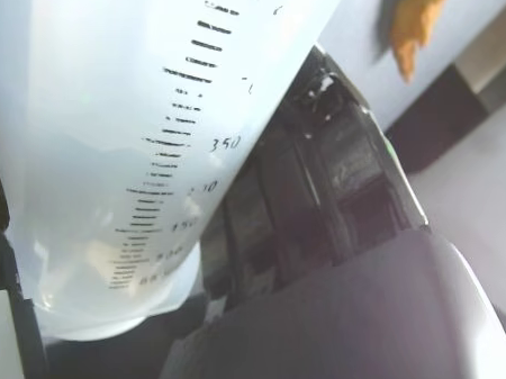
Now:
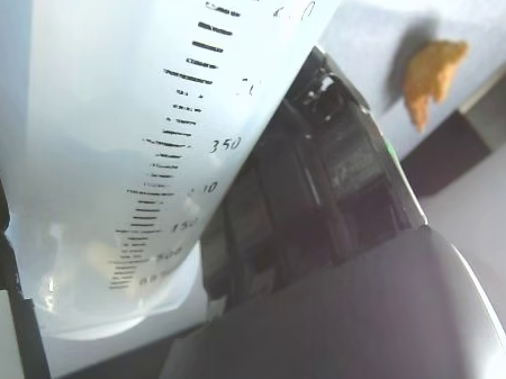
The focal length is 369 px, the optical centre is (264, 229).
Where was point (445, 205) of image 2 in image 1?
[440, 175]
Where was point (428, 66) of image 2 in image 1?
[413, 9]
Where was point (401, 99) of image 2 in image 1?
[390, 49]
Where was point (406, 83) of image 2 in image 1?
[393, 30]
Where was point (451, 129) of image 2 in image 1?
[440, 93]
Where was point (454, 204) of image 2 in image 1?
[445, 174]
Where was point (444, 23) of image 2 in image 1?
out of view
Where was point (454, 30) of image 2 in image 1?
out of view
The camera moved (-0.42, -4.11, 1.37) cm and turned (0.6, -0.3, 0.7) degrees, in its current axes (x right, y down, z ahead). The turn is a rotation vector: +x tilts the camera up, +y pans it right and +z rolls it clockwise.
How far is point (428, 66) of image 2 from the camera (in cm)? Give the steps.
Same point in image 1: (413, 9)
Lens distortion: small
With the camera's turn undone = (413, 9) rotated by (-0.6, 0.3, -0.7) degrees = (412, 12)
Shift in y = 12 - 66 = -54 px
Pixels from centre = 12 - 229 = -217 px
Depth = (focal length * move down - pixels from centre * move ahead) / shift = (369 * (-4.11) - (-217) * 1.37) / (-54) = (-1516.59 - (-297.29)) / (-54) = -1219.3 / (-54) = 22.6 cm
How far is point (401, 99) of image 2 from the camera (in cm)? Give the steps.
Same point in image 1: (390, 49)
Lens distortion: small
With the camera's turn undone = (390, 49) rotated by (-0.6, 0.3, -0.7) degrees = (389, 52)
Shift in y = 52 - 99 = -47 px
Pixels from centre = 52 - 229 = -177 px
Depth = (focal length * move down - pixels from centre * move ahead) / shift = (369 * (-4.11) - (-177) * 1.37) / (-47) = (-1516.59 - (-242.49)) / (-47) = -1274.1 / (-47) = 27.1 cm
